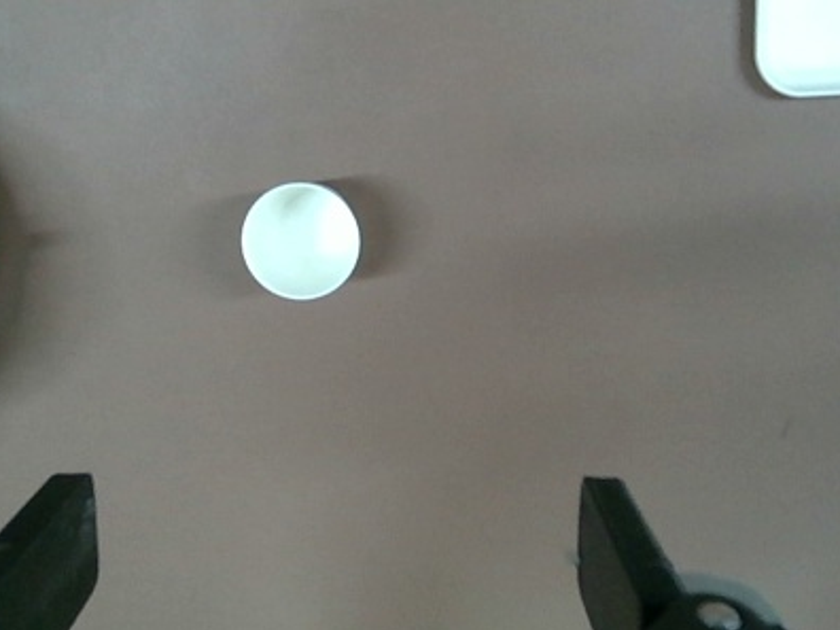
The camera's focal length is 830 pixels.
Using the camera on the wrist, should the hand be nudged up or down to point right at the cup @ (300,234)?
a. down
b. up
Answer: b
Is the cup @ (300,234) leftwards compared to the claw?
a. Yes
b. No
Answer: a
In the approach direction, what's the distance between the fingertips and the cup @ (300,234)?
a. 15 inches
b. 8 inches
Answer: a
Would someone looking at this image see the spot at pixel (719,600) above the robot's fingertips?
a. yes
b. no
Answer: b
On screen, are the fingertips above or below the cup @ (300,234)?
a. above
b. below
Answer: b
